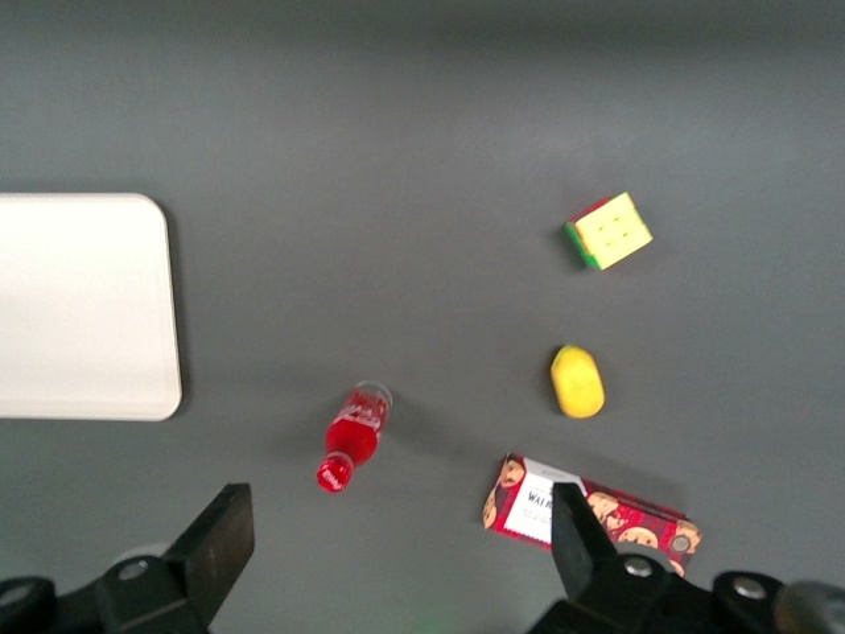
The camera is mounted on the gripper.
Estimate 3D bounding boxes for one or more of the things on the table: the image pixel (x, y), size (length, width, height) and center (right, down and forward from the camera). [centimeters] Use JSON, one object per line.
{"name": "red soda bottle", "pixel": [353, 436], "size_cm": [4.9, 4.3, 18.3], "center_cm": [-6.6, 11.3, 52.3]}
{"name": "yellow lemon", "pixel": [576, 378], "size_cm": [7.9, 5.0, 5.2], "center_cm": [17.0, 6.9, 57.0]}

